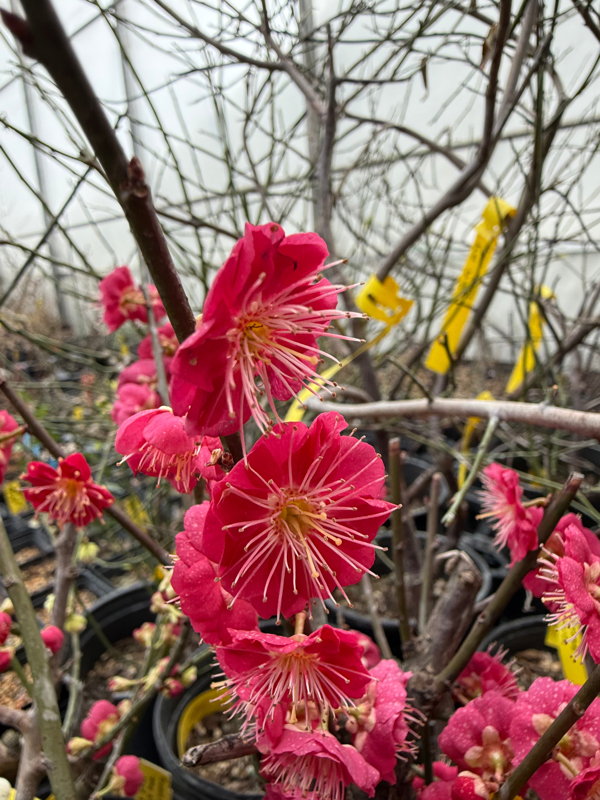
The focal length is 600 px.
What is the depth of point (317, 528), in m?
0.095
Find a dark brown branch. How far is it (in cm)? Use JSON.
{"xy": [510, 583], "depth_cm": 13.3}
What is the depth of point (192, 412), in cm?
8.5
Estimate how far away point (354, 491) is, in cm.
9.7
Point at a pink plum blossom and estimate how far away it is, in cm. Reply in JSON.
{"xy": [257, 331], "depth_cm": 9.4}
